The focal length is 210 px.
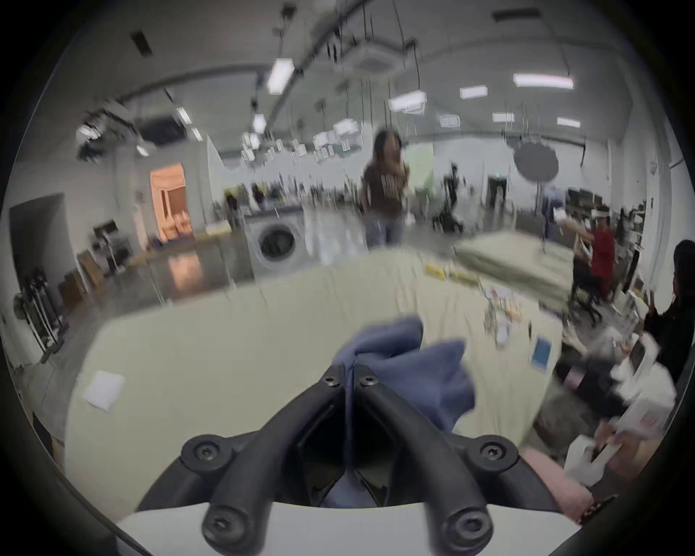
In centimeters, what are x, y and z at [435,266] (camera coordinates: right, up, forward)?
(43.4, 5.7, 96.5)

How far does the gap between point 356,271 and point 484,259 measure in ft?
3.478

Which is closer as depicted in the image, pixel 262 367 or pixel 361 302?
pixel 262 367

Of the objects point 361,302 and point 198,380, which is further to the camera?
point 361,302

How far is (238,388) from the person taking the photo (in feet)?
1.360

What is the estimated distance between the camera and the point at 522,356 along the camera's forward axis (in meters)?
0.458

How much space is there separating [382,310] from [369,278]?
0.763 ft

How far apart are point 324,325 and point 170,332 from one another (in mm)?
596

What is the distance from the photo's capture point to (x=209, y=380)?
1.376 feet

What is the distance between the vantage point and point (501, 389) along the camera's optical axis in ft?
1.258

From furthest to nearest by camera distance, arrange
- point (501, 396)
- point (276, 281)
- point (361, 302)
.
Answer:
point (276, 281) > point (361, 302) > point (501, 396)

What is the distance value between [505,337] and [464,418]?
0.353 metres

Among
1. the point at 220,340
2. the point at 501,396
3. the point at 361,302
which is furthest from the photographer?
the point at 361,302

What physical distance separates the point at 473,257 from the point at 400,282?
0.917 metres

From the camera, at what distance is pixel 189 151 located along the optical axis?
3.965 meters

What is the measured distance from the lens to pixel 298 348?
0.551 meters

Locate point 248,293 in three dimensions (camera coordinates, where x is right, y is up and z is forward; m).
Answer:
(-0.427, -0.066, 0.810)

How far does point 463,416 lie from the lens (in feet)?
1.130

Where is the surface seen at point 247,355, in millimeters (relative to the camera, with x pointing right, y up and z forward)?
(-285, -219, 514)

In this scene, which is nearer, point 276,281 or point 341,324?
point 341,324

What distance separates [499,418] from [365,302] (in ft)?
1.878

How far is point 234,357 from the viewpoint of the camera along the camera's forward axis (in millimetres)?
503

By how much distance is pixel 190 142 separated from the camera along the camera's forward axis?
153.09 inches
